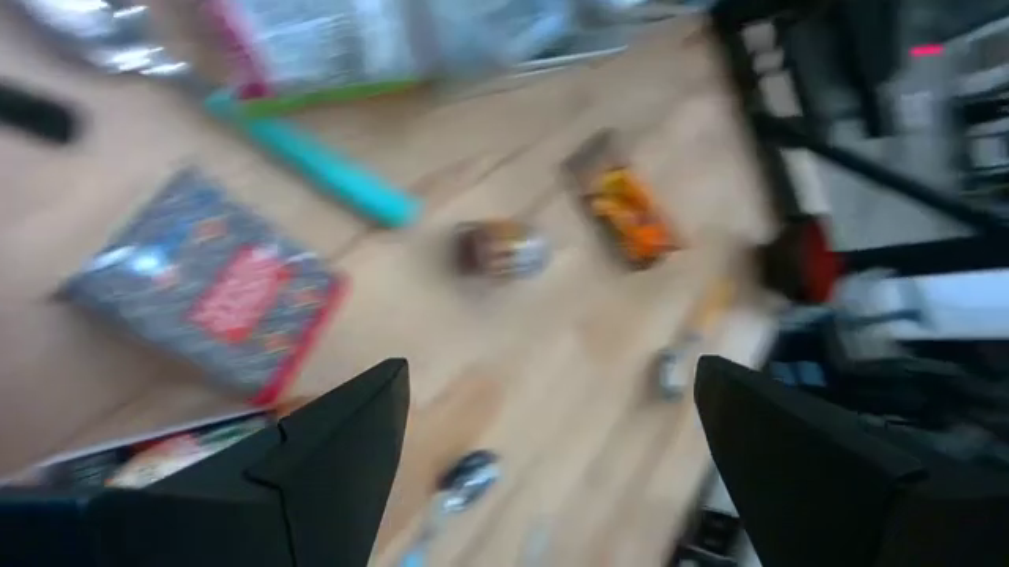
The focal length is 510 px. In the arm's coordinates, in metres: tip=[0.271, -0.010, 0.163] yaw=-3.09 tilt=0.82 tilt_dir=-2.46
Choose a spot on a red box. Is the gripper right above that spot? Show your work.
Red box: pixel (207, 300)
Going straight down, the gripper lands at: (285, 356)
Error right in the image ≈ -0.043 m
Error up in the image ≈ 0.022 m
Image right, in the arm's axes = (cos(yaw), sin(yaw)) = (cos(-3.09), sin(-3.09)) = (-0.999, -0.052)
Image up, in the arm's axes = (-sin(yaw), cos(yaw)) = (0.052, -0.999)
Move = error right · image right + error up · image up = -0.043 · (-0.999, -0.052) + 0.022 · (0.052, -0.999) = (0.044, -0.020) m
New position = tip + move = (0.271, -0.010) + (0.044, -0.020) = (0.315, -0.030) m
Distance to move = √(0.044² + (-0.020)²) = 0.048 m
Lined up (within 0.02 m)? 0.048 ≥ 0.02, so no
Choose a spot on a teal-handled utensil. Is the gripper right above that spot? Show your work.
Teal-handled utensil: pixel (323, 164)
Going straight down, the gripper lands at: (285, 356)
Error right in the image ≈ 0.012 m
Error up in the image ≈ 0.096 m
Image right, in the arm's axes = (cos(yaw), sin(yaw)) = (cos(-3.09), sin(-3.09)) = (-0.999, -0.052)
Image up, in the arm's axes = (-sin(yaw), cos(yaw)) = (0.052, -0.999)
Move = error right · image right + error up · image up = 0.012 · (-0.999, -0.052) + 0.096 · (0.052, -0.999) = (-0.007, -0.097) m
New position = tip + move = (0.271, -0.010) + (-0.007, -0.097) = (0.264, -0.107) m
Distance to move = √((-0.007)² + (-0.097)²) = 0.097 m
Lined up (within 0.02 m)? 0.097 ≥ 0.02, so no
